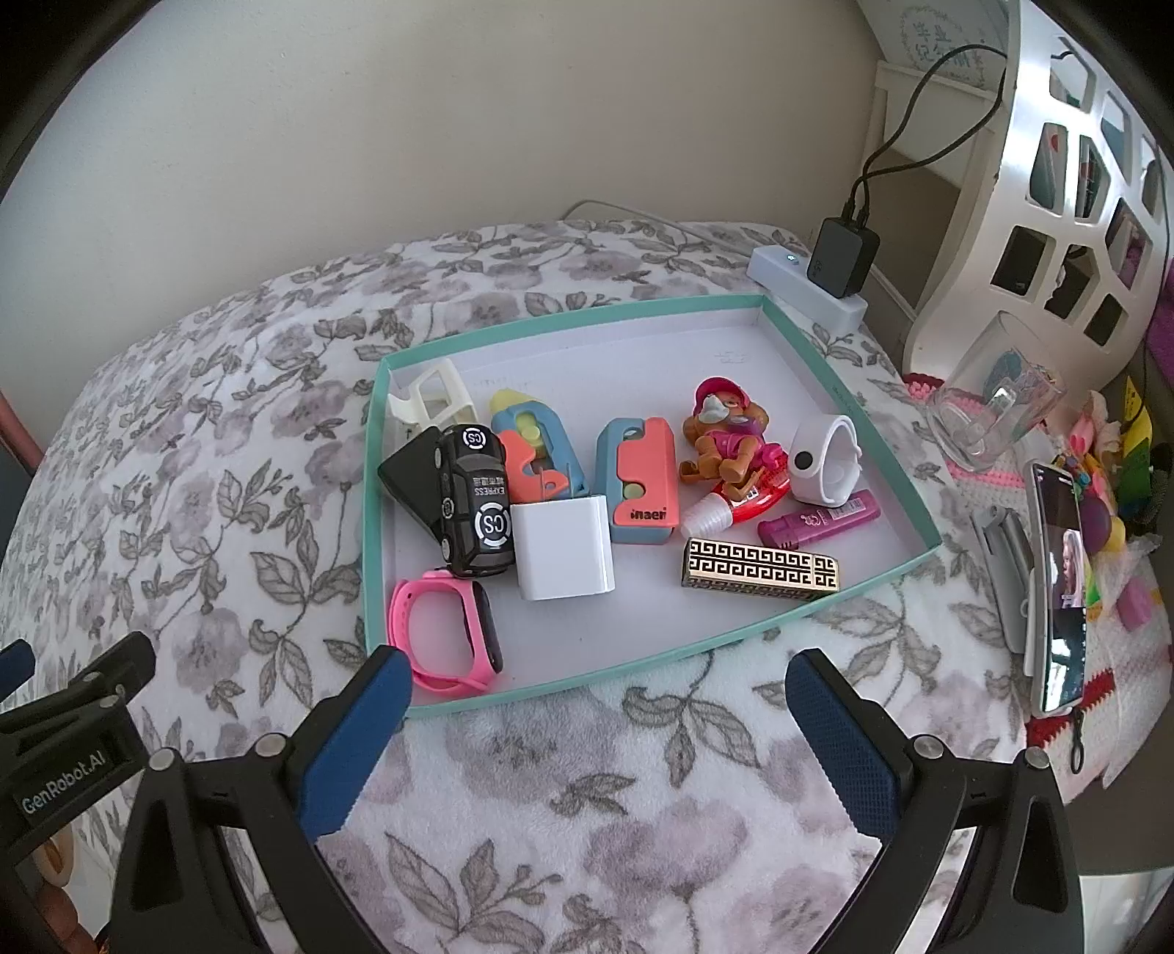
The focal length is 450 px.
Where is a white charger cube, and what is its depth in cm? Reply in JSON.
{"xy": [560, 538], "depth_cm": 19.0}
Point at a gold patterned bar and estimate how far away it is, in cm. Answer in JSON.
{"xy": [715, 564], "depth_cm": 20.6}
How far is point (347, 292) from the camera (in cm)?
38.7
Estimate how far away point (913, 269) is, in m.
0.439
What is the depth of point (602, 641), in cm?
20.4
